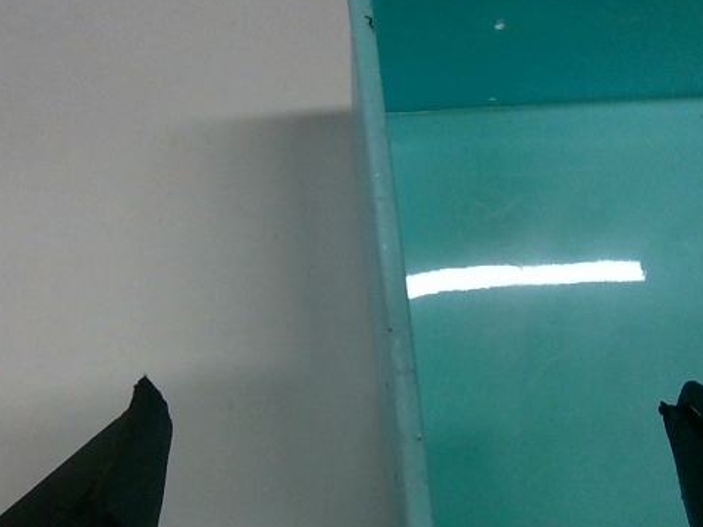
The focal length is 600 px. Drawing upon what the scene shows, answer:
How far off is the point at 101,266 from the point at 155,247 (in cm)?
1.7

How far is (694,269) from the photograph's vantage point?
19.8cm

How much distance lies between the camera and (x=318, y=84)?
205 mm

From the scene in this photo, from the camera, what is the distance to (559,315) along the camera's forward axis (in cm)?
18.9

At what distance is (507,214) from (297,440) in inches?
3.86

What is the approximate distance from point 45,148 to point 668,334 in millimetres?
210

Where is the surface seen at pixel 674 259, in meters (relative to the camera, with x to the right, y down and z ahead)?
(0.109, -0.001, 0.198)

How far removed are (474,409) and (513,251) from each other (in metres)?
0.05

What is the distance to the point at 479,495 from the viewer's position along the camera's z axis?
0.570 feet

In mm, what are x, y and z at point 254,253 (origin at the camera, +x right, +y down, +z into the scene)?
(-30, -3, 190)

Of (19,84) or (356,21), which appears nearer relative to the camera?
(356,21)

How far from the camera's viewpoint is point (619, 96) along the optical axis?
20.0cm

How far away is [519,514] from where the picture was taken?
173mm

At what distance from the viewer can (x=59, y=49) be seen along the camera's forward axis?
206 millimetres

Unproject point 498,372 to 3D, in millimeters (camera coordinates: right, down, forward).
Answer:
(46, 34, 183)

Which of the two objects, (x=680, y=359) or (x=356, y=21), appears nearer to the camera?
(x=356, y=21)

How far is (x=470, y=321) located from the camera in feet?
0.61

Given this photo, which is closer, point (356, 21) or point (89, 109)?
point (356, 21)

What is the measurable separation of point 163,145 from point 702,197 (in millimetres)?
184

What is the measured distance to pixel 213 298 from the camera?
186mm

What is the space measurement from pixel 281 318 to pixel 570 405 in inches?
3.69
